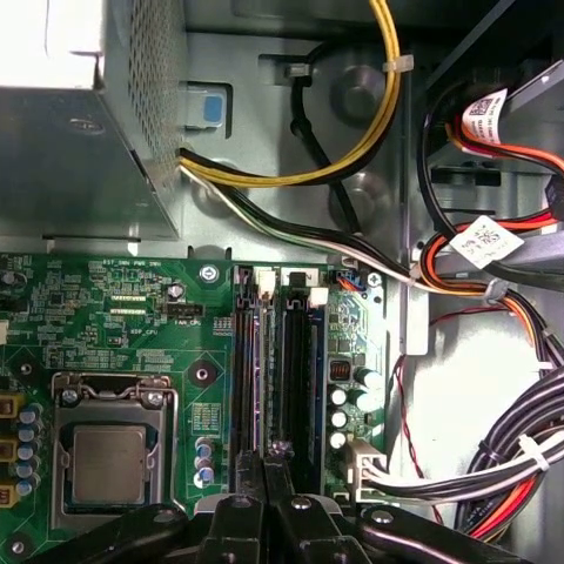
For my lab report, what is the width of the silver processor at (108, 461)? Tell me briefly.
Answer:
Measured across, the silver processor at (108, 461) comes to 0.031m.
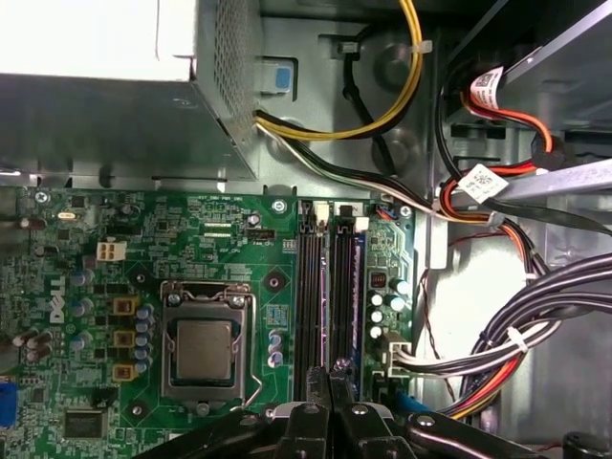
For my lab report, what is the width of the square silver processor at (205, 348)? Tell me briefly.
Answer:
Measured across, the square silver processor at (205, 348) comes to 0.030m.
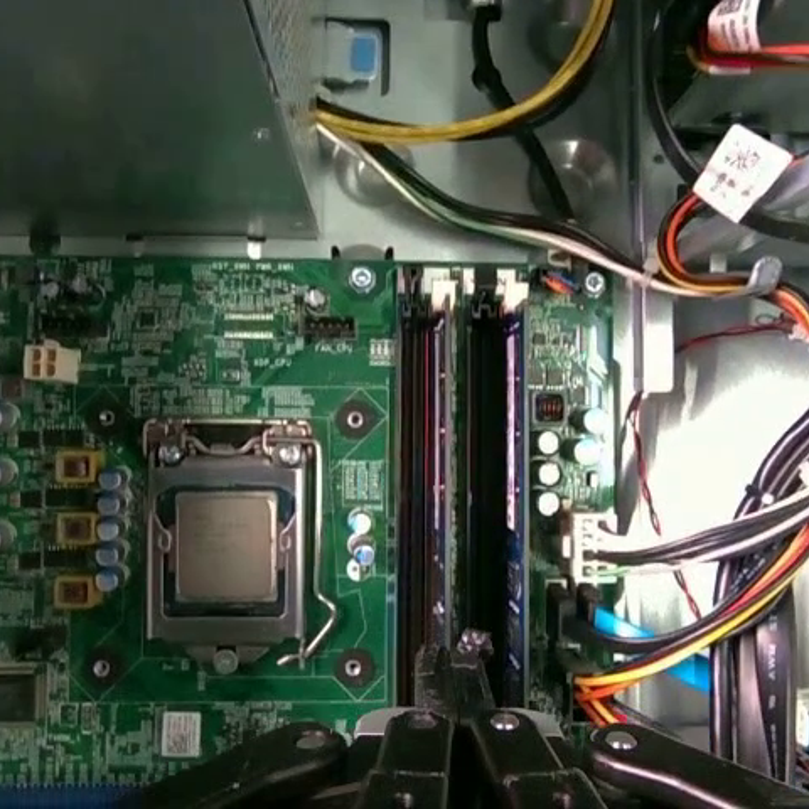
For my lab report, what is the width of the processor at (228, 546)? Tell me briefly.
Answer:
Measured across, the processor at (228, 546) comes to 0.030m.
